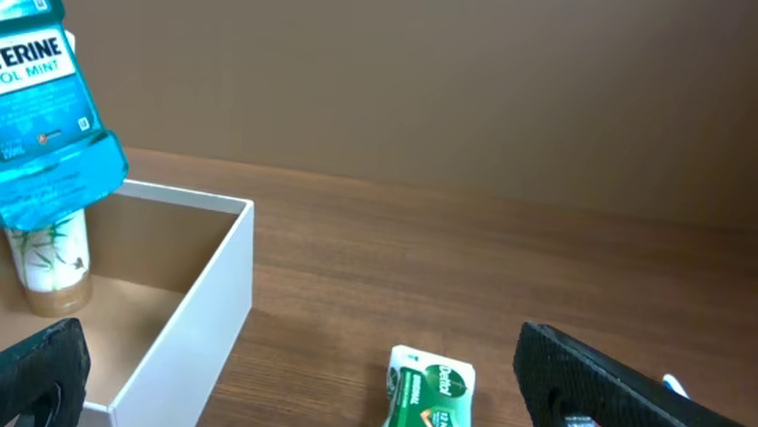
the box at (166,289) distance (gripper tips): 12.7 in
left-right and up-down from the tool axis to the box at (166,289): 5.1 in to the left; 6.9 in down
